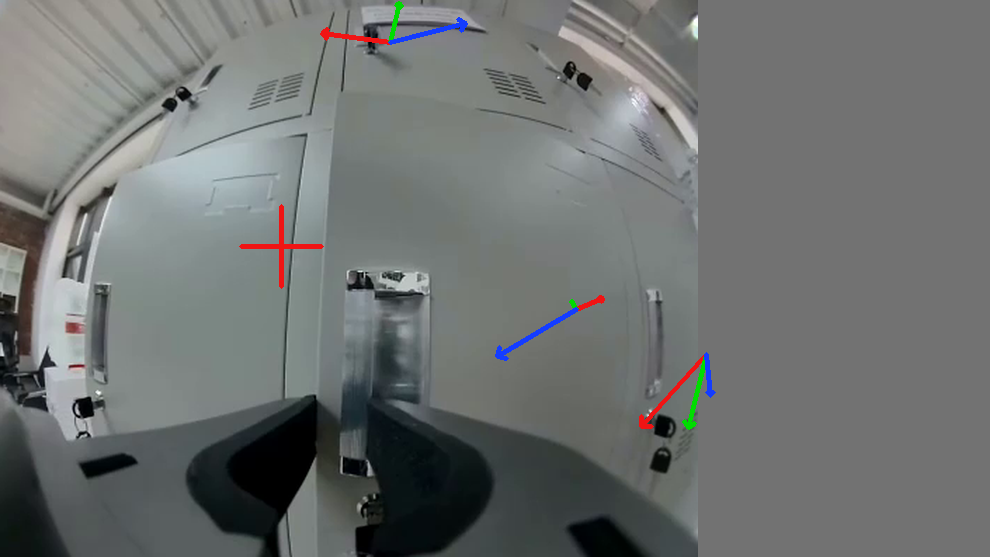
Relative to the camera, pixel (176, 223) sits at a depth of 164 millimeters.
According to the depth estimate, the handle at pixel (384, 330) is 128 millimeters from the camera.
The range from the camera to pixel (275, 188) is 163 millimeters.
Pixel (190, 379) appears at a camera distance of 133 millimeters.
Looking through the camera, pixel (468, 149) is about 148 millimeters away.
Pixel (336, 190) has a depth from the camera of 149 millimeters.
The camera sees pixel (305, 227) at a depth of 152 millimeters.
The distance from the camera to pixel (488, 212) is 138 millimeters.
